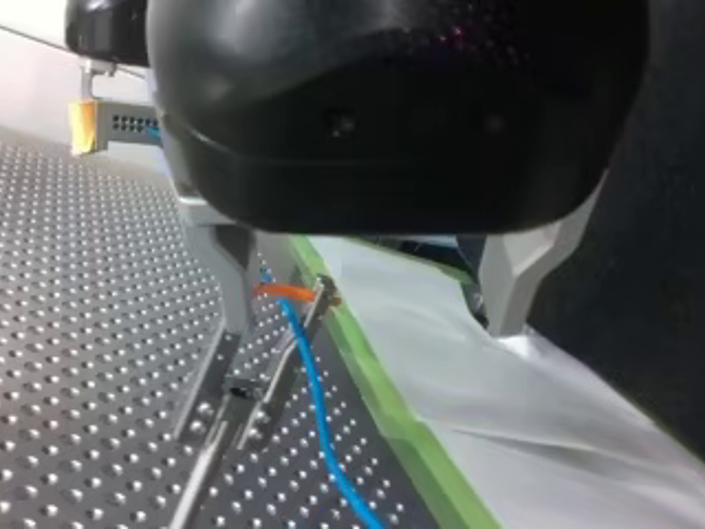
Tell me which of pixel (71, 197) and pixel (521, 371) is more distant from the lens. Tell me briefly. Pixel (521, 371) is farther.
Camera distance of pixel (642, 342)? Tell me briefly. That's 31.0 inches.
I need to know: is pixel (699, 51) over 70 inches from the camera? Reply YES or NO. NO.
